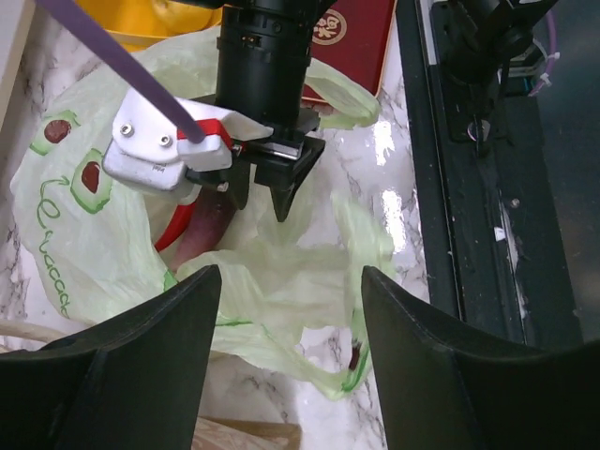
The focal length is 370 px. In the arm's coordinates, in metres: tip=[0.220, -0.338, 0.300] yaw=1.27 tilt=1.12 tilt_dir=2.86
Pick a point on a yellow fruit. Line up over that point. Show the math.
Yellow fruit: pixel (180, 18)
Spot straight below the gripper: (309, 305)
Offset right in the picture ~ -0.154 m
Offset up in the picture ~ 0.345 m
Picture right, in the arm's axes = (cos(yaw), sin(yaw)) = (cos(1.27), sin(1.27)) = (0.296, 0.955)
Picture up, in the arm's axes = (-sin(yaw), cos(yaw)) = (-0.955, 0.296)
Move = offset right * picture right + offset up * picture up = -0.154 * (0.296, 0.955) + 0.345 * (-0.955, 0.296) = (-0.375, -0.045) m
Goal = tip + move = (0.220, -0.338) + (-0.375, -0.045) = (-0.155, -0.383) m
Distance to move = sqrt((-0.375)**2 + (-0.045)**2) = 0.378 m
Already lined up (within 0.02 m)? 0.378 >= 0.02, so no
